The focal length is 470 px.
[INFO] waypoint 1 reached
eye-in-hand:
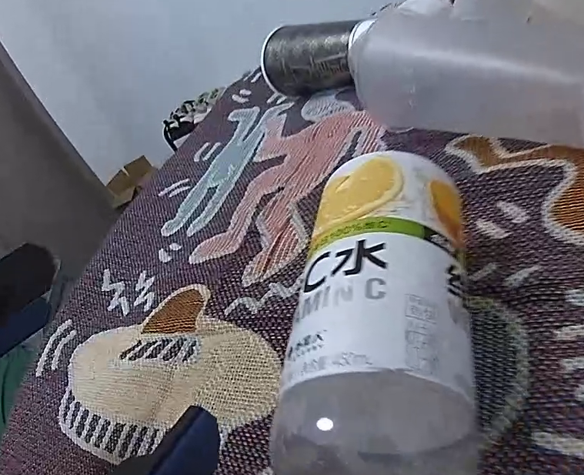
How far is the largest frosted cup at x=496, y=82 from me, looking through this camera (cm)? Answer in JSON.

{"result_cm": 23.2}

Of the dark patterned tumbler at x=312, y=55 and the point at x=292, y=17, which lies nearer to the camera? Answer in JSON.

{"result": "dark patterned tumbler at x=312, y=55"}

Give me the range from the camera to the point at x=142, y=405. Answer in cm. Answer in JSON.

{"result_cm": 27.0}

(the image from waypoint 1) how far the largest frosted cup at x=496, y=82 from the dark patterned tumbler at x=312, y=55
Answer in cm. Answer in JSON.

{"result_cm": 26.2}

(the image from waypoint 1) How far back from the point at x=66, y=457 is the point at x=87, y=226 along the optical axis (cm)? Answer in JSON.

{"result_cm": 245.1}

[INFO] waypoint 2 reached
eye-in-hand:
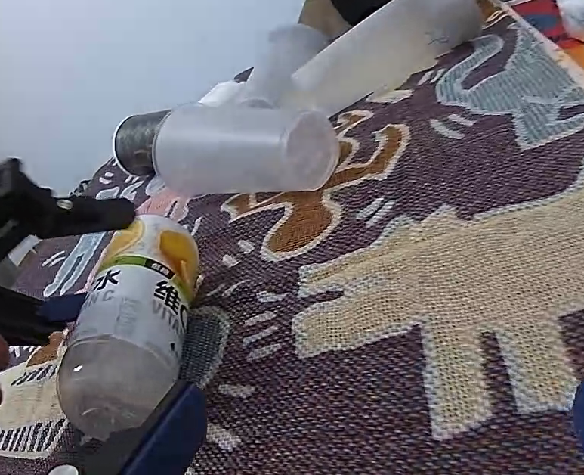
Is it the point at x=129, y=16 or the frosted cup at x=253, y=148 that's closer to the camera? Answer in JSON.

{"result": "frosted cup at x=253, y=148"}

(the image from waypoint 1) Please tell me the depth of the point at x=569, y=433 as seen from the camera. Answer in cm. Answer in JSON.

{"result_cm": 12.4}

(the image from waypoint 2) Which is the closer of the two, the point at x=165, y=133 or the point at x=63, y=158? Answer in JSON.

{"result": "point at x=165, y=133"}

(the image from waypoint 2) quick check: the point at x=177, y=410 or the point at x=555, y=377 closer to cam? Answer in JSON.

{"result": "point at x=177, y=410"}

